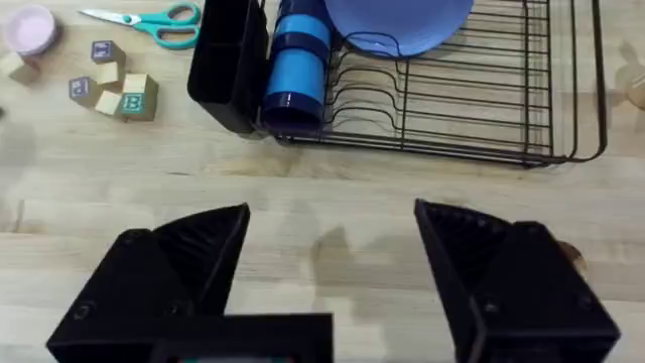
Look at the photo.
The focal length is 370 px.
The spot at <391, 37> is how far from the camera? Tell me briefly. Somewhere near 498 millimetres.
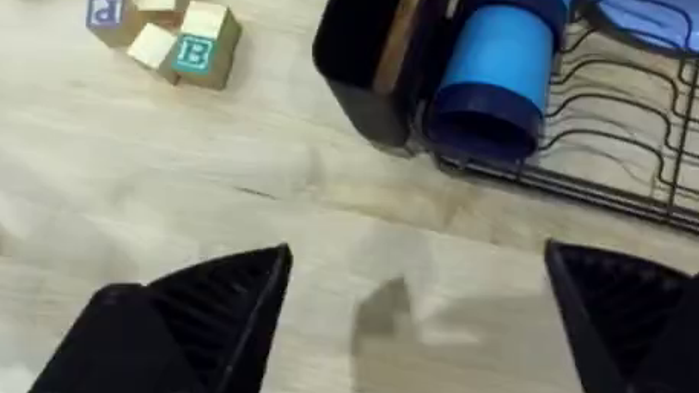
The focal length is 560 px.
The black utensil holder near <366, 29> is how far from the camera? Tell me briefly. Somewhere near 373 millimetres.
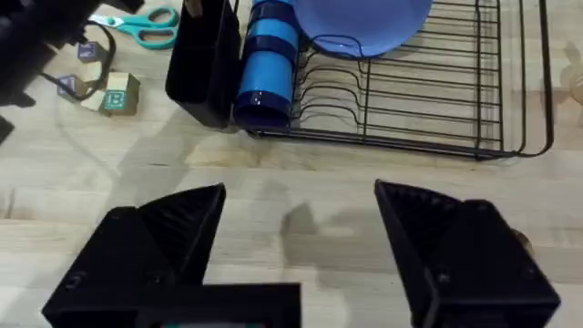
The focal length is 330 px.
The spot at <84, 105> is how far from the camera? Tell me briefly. Somewhere near 495 millimetres.
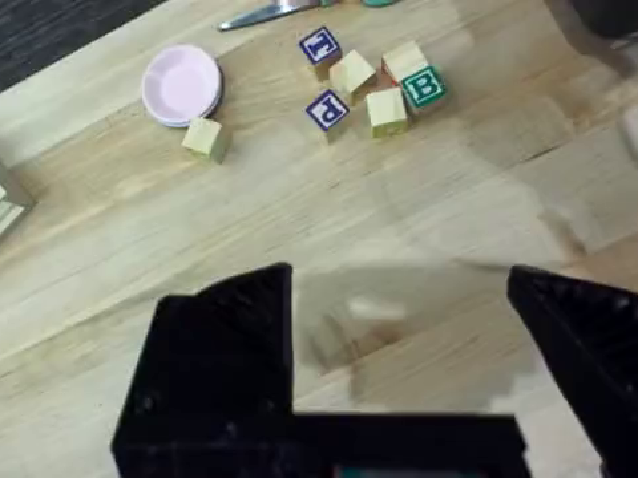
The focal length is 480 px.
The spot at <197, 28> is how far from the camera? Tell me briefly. Somewhere near 492 millimetres.
